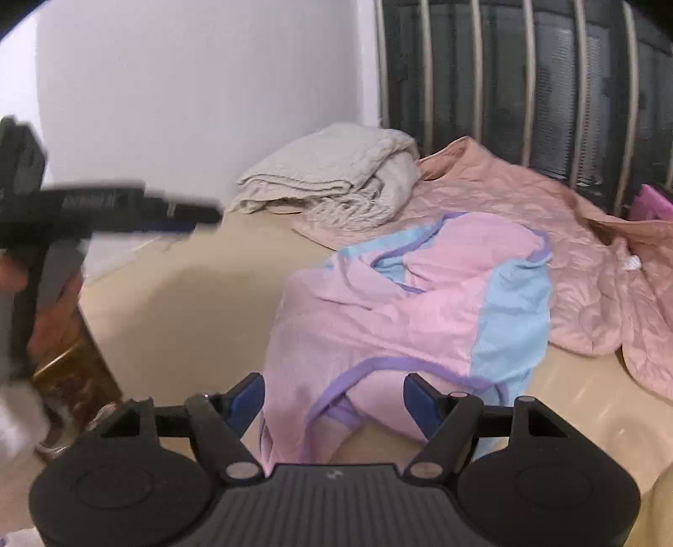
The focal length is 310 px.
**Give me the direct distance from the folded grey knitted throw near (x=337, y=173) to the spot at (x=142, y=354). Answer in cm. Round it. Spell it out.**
Thirty-eight centimetres

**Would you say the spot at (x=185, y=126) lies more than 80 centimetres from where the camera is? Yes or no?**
No

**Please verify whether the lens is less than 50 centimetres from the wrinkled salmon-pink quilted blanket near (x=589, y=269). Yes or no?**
Yes

